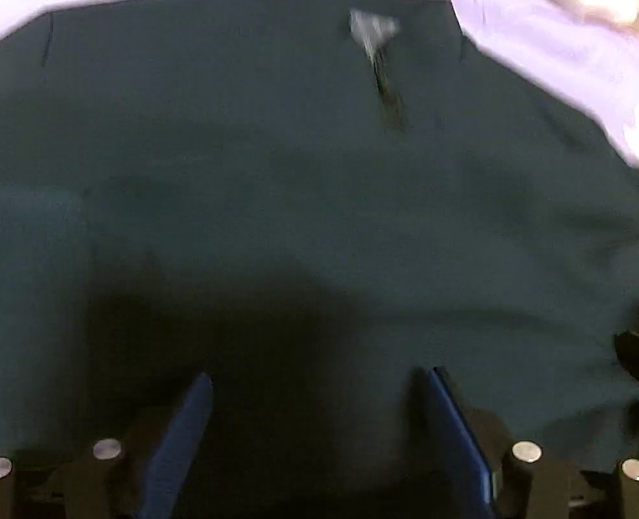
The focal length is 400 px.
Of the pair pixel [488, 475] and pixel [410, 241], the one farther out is pixel [410, 241].
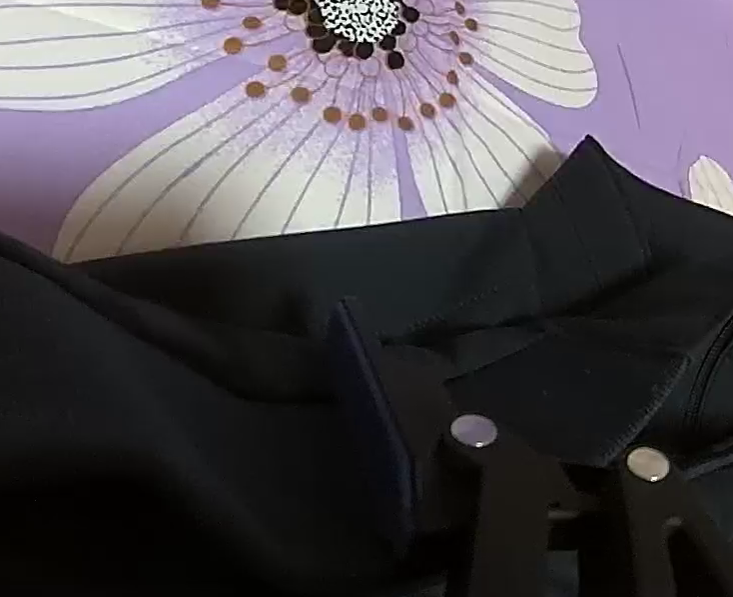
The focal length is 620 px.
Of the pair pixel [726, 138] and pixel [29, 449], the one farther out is pixel [726, 138].
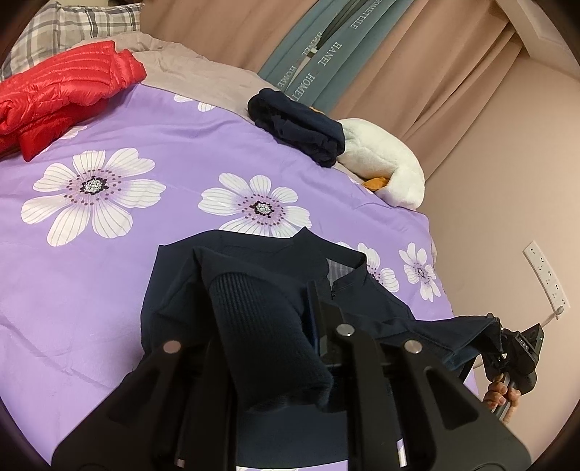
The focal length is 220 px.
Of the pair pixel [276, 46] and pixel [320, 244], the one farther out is pixel [276, 46].
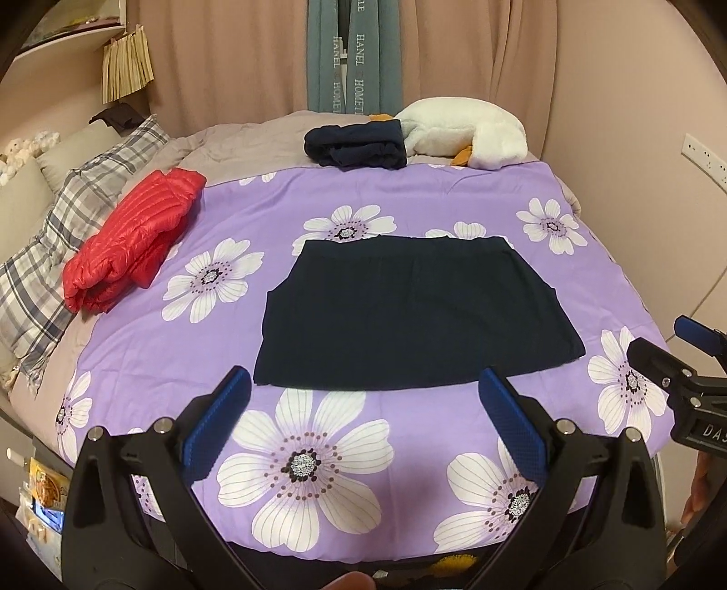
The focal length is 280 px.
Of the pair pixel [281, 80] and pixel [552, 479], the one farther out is pixel [281, 80].
